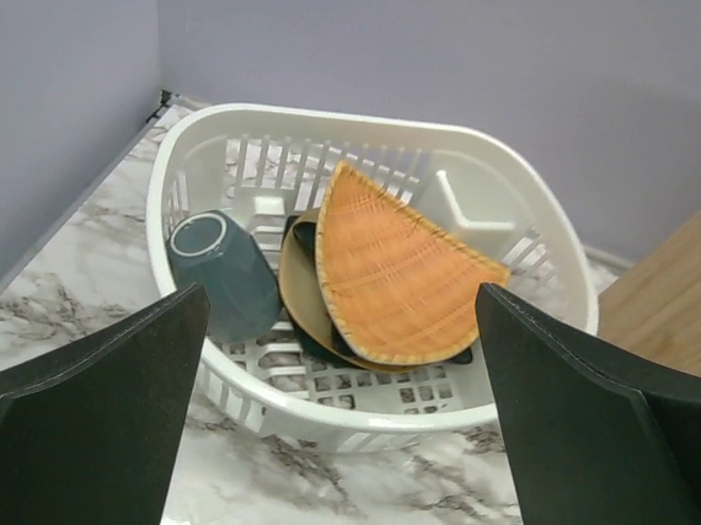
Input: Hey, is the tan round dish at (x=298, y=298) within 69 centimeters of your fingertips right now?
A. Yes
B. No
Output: A. Yes
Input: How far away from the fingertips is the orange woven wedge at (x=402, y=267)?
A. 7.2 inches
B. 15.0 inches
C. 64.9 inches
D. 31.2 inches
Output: B. 15.0 inches
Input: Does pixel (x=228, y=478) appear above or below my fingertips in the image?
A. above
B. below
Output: B. below
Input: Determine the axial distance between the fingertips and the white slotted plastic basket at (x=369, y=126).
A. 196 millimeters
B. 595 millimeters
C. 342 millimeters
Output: C. 342 millimeters
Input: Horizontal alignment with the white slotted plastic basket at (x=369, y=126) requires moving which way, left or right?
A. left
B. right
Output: B. right
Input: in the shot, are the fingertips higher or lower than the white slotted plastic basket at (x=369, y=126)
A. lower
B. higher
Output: A. lower
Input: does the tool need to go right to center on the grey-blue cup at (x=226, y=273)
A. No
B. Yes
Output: A. No
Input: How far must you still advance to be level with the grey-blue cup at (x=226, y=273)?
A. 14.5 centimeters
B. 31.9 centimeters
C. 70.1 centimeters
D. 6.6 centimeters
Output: A. 14.5 centimeters
